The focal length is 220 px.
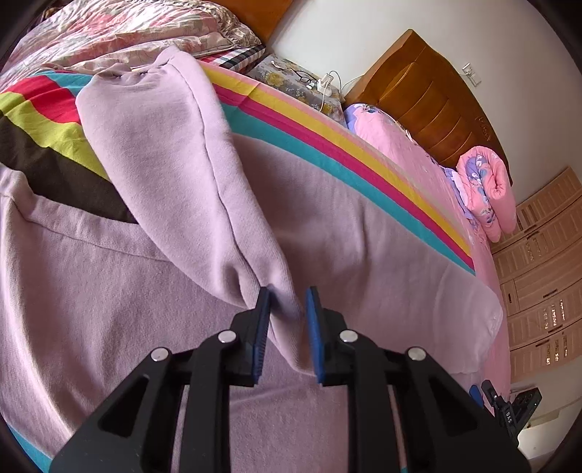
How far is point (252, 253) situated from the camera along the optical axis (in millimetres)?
127

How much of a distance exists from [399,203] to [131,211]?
365mm

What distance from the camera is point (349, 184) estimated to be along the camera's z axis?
280 millimetres

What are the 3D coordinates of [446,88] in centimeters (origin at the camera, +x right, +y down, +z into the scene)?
(99.5, -96.0, 91.2)

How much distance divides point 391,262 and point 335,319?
0.162 m

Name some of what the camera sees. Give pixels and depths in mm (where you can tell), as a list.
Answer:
- floral quilt (127, 28)
- rainbow-striped bedsheet (327, 127): 327 mm
- pink quilt roll (487, 189)
- charger (325, 81): 992 mm

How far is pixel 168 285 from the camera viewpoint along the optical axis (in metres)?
0.135

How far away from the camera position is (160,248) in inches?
5.13

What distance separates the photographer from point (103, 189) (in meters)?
0.129

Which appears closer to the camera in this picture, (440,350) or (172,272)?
(172,272)

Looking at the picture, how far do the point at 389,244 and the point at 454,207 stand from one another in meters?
1.191

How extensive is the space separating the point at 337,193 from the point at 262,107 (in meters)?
0.164

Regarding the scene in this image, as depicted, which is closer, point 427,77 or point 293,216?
point 293,216

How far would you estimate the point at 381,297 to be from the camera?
0.676ft

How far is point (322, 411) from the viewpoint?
0.144 m

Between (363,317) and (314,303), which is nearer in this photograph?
(314,303)

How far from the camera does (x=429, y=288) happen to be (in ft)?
0.816

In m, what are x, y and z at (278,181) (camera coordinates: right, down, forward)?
(-0.010, -0.052, 0.193)
